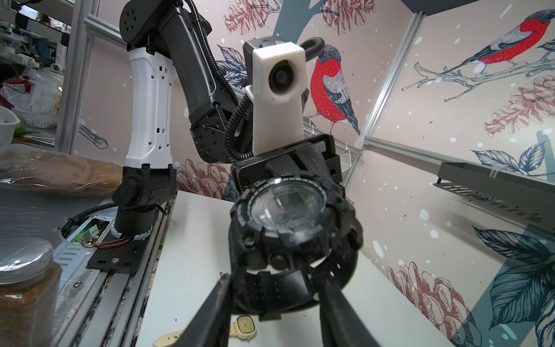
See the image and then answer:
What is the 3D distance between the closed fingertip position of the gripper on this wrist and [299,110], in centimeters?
11.8

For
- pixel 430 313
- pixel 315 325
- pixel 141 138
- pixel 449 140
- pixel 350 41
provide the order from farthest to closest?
pixel 350 41, pixel 449 140, pixel 430 313, pixel 315 325, pixel 141 138

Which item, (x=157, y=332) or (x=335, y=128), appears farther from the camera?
(x=335, y=128)

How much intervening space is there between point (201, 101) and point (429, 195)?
0.76 meters

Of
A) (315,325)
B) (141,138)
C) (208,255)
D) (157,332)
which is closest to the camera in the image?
(157,332)

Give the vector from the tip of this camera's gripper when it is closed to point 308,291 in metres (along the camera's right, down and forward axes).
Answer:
(0.019, 0.015, 0.019)

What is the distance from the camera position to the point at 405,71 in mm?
850

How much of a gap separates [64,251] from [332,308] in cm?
45.6

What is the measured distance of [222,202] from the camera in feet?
2.34

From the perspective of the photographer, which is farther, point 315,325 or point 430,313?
point 430,313

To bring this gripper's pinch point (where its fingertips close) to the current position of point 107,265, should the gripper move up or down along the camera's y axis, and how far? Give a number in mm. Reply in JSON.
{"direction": "down", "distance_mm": 94}

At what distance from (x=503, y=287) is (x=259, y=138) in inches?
28.11

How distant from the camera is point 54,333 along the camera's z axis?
9.09 inches

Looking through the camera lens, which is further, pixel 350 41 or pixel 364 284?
pixel 350 41

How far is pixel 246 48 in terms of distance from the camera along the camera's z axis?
138 mm

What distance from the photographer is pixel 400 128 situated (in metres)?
0.81

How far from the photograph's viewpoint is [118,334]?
0.26 m

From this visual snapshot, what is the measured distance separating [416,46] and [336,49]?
0.37 meters

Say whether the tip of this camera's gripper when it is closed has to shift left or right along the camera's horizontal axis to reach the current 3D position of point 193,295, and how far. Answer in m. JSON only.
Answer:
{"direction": "left", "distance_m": 0.148}

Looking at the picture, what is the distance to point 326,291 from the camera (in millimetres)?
80

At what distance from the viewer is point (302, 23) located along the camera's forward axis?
27.64 inches

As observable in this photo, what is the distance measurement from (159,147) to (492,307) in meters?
0.84

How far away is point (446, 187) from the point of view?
0.51 meters

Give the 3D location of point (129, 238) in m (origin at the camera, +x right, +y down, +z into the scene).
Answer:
(-0.289, 0.123, 0.381)

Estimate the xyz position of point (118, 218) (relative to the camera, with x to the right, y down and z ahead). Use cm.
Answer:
(-30.3, 8.4, 37.3)

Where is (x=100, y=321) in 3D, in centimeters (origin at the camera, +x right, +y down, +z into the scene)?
(-23.6, 18.8, 26.0)

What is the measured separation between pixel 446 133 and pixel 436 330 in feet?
1.83
